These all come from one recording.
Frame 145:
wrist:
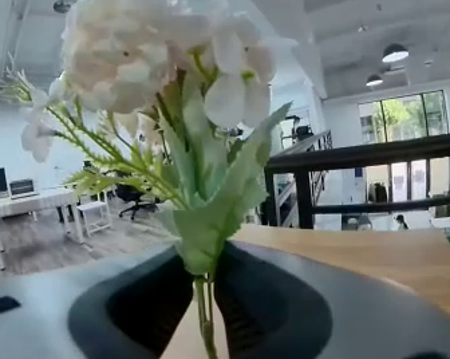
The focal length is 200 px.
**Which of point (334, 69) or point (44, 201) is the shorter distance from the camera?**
point (44, 201)

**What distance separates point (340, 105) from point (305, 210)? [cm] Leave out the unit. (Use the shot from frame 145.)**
615

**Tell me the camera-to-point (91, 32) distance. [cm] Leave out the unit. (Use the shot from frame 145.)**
5

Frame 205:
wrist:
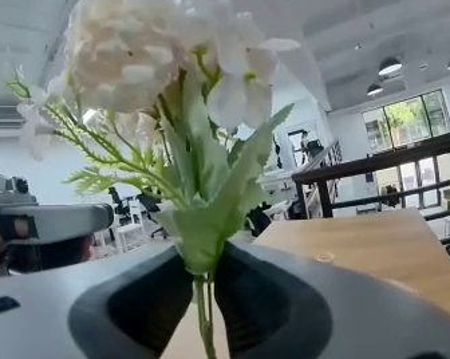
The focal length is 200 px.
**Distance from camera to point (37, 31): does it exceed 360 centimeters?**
Nope.

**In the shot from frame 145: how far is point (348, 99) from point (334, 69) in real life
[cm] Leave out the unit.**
105

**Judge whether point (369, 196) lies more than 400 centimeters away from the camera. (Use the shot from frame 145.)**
Yep.

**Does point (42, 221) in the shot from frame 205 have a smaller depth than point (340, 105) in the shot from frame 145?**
Yep.

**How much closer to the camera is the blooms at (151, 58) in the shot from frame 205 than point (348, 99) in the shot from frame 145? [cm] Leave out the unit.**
529

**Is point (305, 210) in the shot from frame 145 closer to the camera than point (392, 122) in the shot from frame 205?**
Yep.

